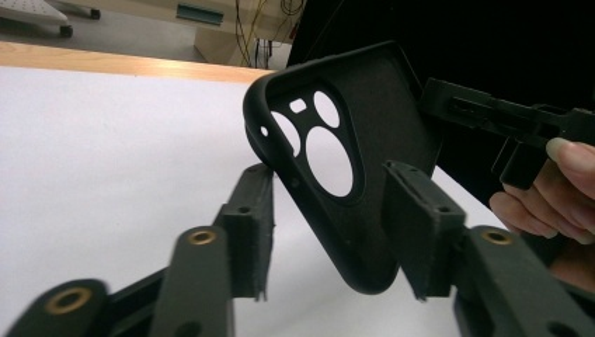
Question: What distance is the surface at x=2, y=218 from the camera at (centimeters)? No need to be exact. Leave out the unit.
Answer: 19

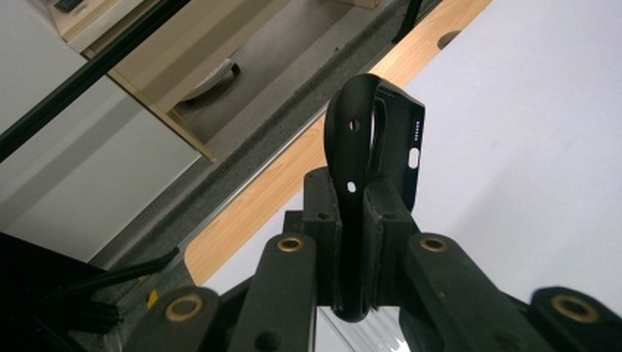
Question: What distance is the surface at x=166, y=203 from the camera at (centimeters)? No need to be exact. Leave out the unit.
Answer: 148

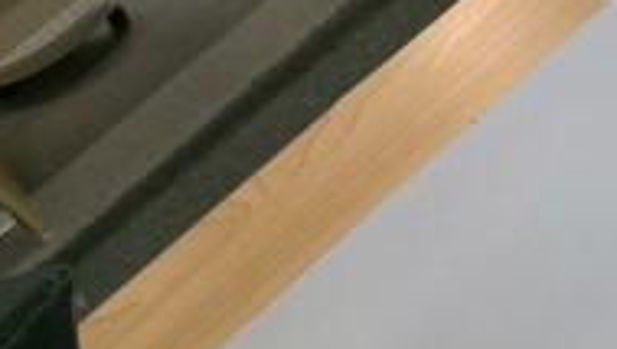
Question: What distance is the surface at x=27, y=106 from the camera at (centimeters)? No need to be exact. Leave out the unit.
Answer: 176

